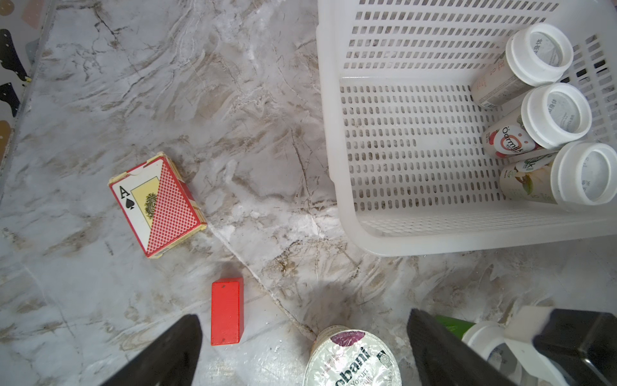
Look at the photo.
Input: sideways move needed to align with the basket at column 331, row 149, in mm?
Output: right: 22 millimeters
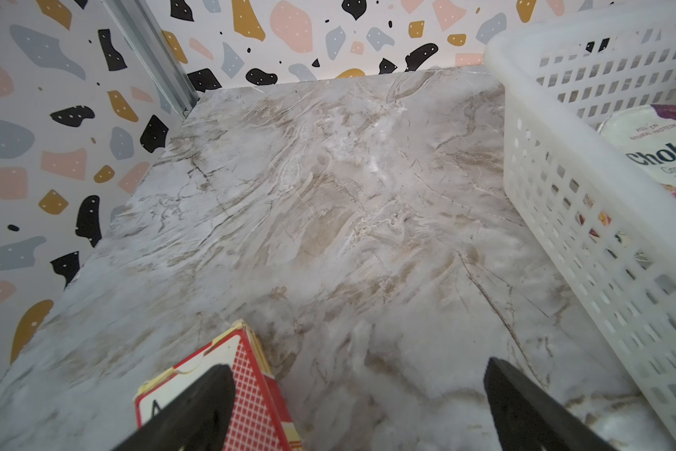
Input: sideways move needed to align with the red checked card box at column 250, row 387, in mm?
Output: left: 59 millimeters
